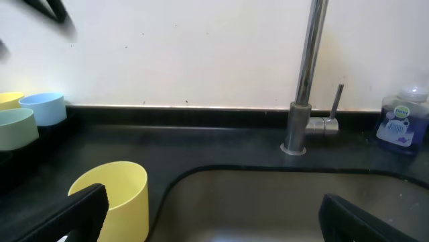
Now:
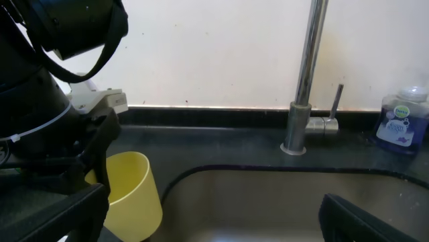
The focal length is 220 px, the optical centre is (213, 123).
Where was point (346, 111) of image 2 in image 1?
[346, 112]
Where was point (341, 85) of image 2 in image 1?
[341, 85]
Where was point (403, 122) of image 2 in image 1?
[403, 122]
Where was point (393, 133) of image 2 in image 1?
[393, 133]
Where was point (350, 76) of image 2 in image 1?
[350, 76]
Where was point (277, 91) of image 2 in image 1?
[277, 91]
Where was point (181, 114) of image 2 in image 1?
[181, 114]
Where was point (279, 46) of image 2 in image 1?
[279, 46]
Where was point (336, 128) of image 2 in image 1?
[336, 128]
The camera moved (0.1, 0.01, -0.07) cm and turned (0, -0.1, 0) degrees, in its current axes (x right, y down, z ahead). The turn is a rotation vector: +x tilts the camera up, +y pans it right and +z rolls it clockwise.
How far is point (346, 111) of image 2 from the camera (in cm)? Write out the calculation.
In image 1: (346, 112)
Lens distortion: small
Without the rotation = (346, 112) rotated by (0, 0.1, 0) degrees = (347, 112)
Shift in x = 347 - 346 = 1 px, too small to triangulate
Depth ~ 49.8 cm
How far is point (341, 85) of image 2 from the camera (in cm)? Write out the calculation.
In image 1: (341, 85)
Lens distortion: small
Without the rotation = (341, 85) rotated by (0, 0.1, 0) degrees = (342, 85)
Shift in x = 342 - 341 = 1 px, too small to triangulate
Depth ~ 38.6 cm
